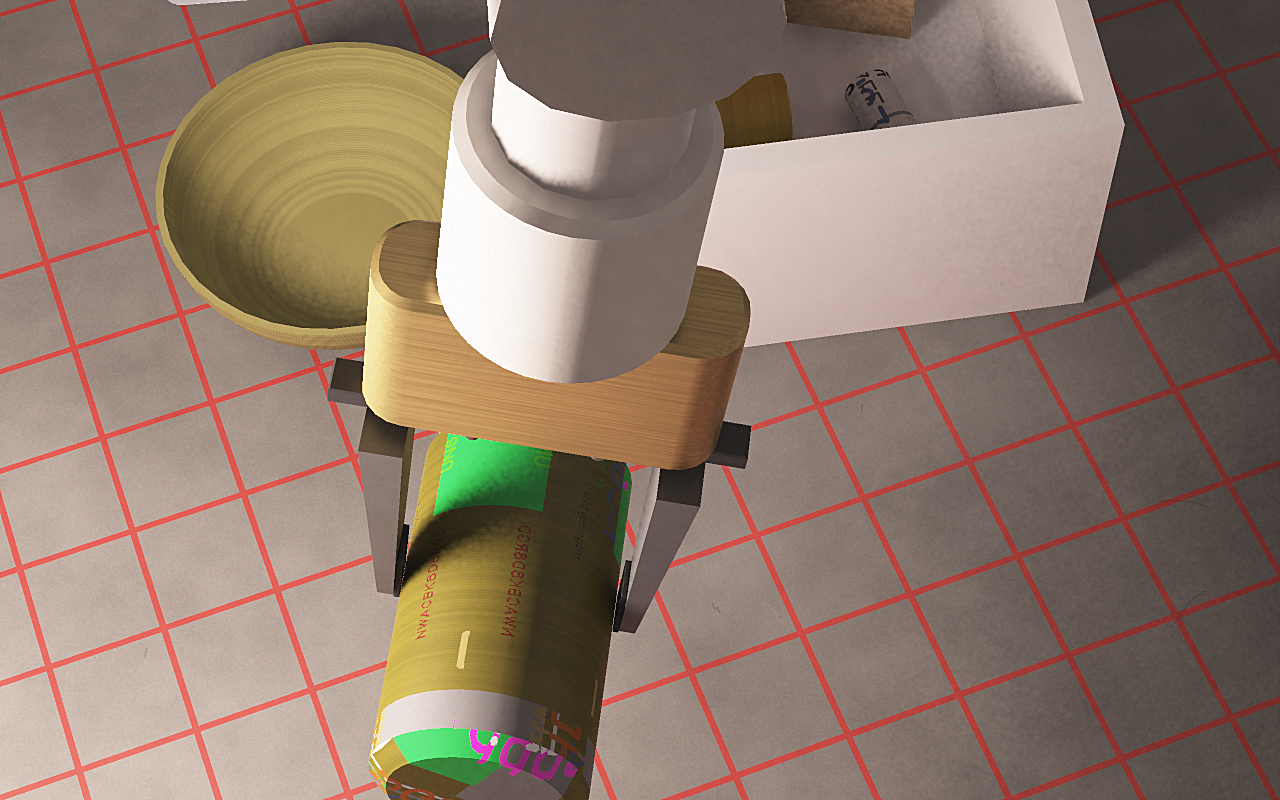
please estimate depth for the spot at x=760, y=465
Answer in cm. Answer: 105.1 centimeters
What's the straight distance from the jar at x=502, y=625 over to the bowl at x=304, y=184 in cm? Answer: 39.9 centimeters
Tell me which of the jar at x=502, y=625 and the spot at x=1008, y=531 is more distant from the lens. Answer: the spot at x=1008, y=531
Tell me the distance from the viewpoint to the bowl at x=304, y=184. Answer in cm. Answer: 111.7 centimeters
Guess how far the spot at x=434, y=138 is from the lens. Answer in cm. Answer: 110.9 centimeters
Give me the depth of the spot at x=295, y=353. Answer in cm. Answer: 108.1 centimeters
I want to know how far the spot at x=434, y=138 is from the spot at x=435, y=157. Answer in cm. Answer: 0.8 centimeters
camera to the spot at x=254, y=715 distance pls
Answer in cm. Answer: 99.9 centimeters
